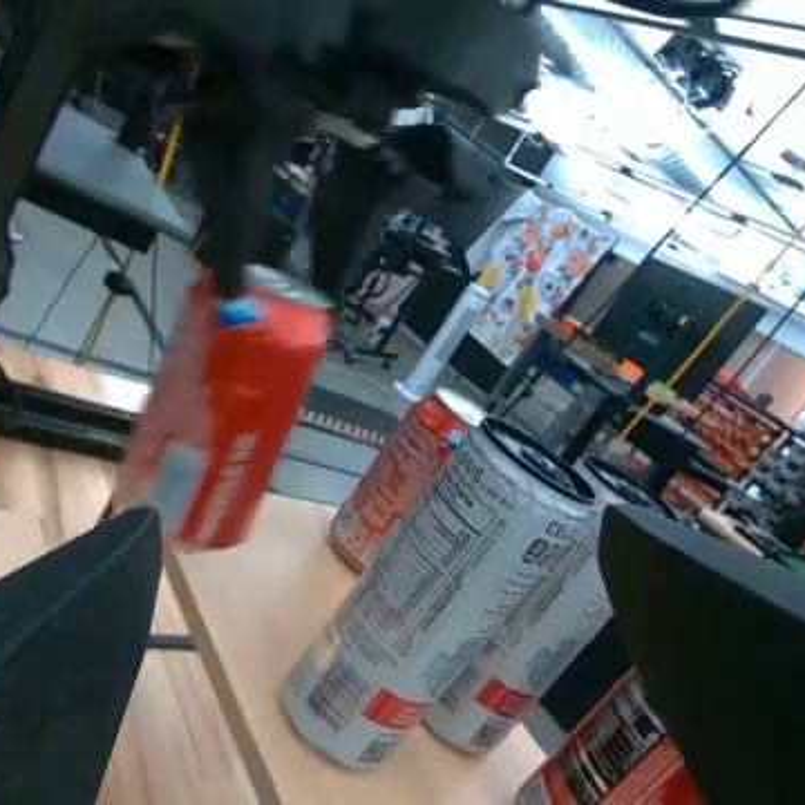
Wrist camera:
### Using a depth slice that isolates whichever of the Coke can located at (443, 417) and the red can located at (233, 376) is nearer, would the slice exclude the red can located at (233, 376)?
No

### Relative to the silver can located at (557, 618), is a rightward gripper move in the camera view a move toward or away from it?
Toward

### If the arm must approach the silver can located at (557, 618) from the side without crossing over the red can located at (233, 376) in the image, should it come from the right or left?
Right

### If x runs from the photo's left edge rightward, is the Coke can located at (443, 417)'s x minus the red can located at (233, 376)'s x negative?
No

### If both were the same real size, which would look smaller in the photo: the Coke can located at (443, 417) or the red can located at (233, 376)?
The Coke can

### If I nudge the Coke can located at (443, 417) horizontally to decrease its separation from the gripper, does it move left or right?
Left

